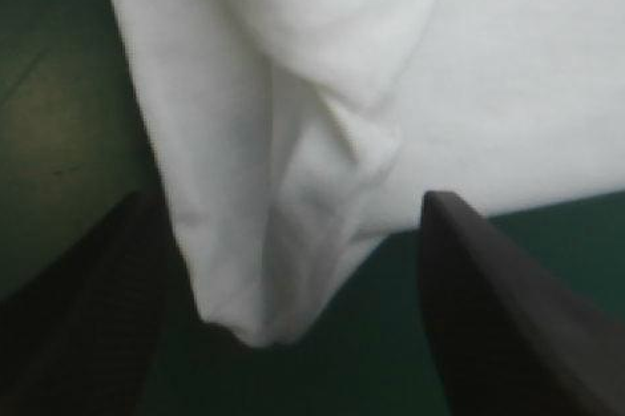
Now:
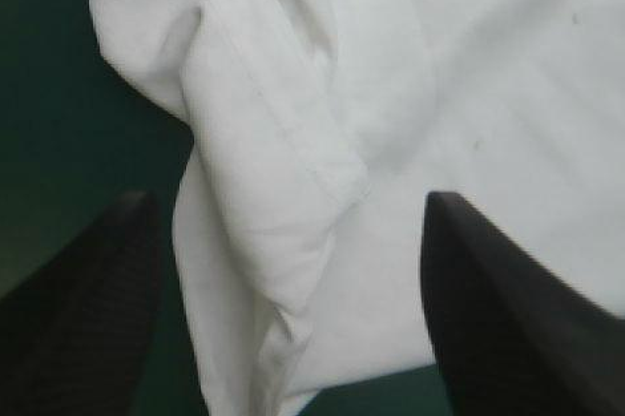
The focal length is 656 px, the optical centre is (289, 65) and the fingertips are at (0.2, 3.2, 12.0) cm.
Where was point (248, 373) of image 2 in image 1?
[261, 218]
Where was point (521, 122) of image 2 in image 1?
out of view
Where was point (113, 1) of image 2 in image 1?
out of view
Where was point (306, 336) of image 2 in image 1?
[389, 157]
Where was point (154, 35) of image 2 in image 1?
out of view
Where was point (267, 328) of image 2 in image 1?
[300, 135]
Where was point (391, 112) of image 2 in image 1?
out of view
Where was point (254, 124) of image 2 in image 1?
out of view
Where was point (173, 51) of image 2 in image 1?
out of view
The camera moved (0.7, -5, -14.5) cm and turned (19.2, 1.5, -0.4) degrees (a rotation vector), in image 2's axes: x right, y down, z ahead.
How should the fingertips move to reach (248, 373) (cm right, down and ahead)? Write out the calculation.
Same point in image 1: (261, 218)
Lens distortion: small
With the camera's turn undone = (261, 218) rotated by (-19.2, -1.5, 0.4) degrees = (236, 480)
Shift in y = 480 - 373 = 107 px
Pixels from centre = 480 - 65 = 415 px
Depth = (focal length × move down - pixels from centre × move ahead) / shift = (656 × (-5) - 415 × (-14.5)) / 107 = (-3280 - (-6017.5)) / 107 = 2737.5 / 107 = 25.6 cm
Right of the camera = (x - centre x) × depth / focal length = (248 - 289) × 25.6 / 656 = -1.6 cm
Down from the camera = (y - centre y) × depth / focal length = (373 - 65) × 25.6 / 656 = 12.0 cm
Offset = (right, down, depth) - fingertips = (-1.6, 12.0, 25.6) - (0.2, 3.2, 12.0) = (-1.8, 8.8, 13.6) cm
Would the fingertips close on that exact spot? no
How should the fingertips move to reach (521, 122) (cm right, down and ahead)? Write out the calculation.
Same point in image 1: out of view, so can't triangulate
Estimated depth ≈ 29.9 cm
Right of the camera = (x - centre x) × depth / focal length = (521 - 289) × 29.9 / 656 = 10.6 cm
Down from the camera = (y - centre y) × depth / focal length = (122 - 65) × 29.9 / 656 = 2.6 cm
Offset = (right, down, depth) - fingertips = (10.6, 2.6, 29.9) - (0.2, 3.2, 12.0) = (10.4, -0.6, 17.9) cm
Would the fingertips close on that exact spot? no
